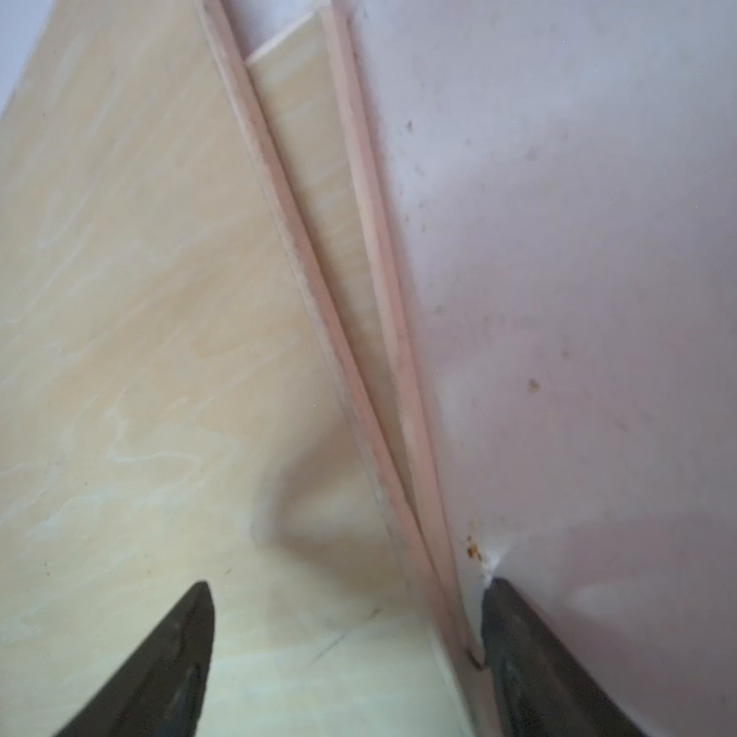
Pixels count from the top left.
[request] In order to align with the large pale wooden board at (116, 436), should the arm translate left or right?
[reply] Left, I think.
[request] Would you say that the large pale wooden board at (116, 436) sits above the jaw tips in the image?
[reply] Yes.
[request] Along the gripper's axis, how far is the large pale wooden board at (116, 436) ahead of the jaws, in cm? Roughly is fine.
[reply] About 6 cm, forward only.
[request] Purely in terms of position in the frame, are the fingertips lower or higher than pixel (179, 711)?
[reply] In the frame, the fingertips appear higher than pixel (179, 711).
